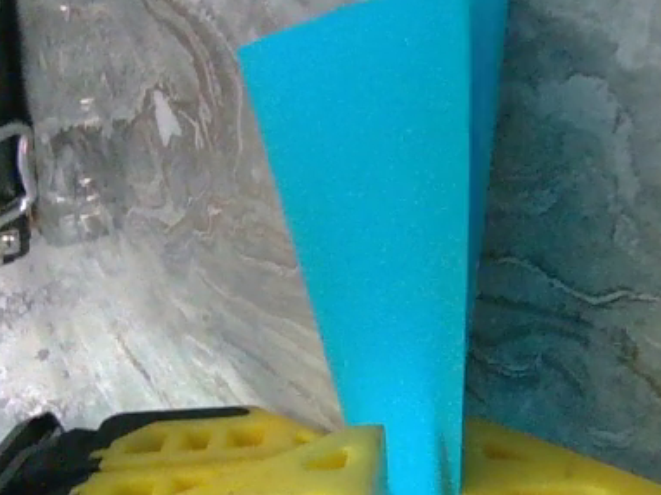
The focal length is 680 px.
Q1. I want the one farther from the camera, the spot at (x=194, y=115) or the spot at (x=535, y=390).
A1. spot at (x=194, y=115)

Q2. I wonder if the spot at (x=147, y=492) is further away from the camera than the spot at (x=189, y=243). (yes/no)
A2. no

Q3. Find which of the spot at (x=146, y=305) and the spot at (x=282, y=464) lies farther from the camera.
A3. spot at (x=146, y=305)

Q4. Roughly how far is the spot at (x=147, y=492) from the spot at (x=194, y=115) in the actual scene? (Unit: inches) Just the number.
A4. 4.0

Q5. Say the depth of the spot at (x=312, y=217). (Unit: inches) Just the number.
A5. 5.5

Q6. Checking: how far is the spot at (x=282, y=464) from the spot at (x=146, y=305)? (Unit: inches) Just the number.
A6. 10.1

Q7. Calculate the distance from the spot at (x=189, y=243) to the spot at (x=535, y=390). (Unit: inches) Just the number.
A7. 6.2

